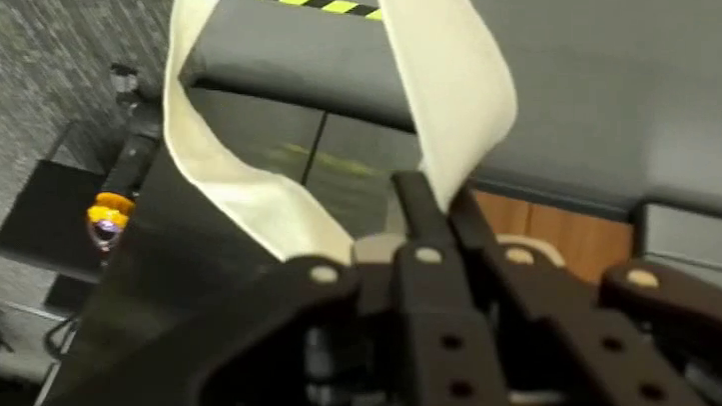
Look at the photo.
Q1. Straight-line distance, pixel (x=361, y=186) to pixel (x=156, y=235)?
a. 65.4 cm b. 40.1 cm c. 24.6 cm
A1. a

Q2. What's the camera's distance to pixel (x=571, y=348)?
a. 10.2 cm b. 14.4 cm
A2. a

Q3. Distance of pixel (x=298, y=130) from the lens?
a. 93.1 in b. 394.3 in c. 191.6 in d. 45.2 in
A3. a

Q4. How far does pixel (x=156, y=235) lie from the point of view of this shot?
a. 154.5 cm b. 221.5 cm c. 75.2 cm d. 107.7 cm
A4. b

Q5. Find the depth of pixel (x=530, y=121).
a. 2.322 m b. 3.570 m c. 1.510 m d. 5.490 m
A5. a

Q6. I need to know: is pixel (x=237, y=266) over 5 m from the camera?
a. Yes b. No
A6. b

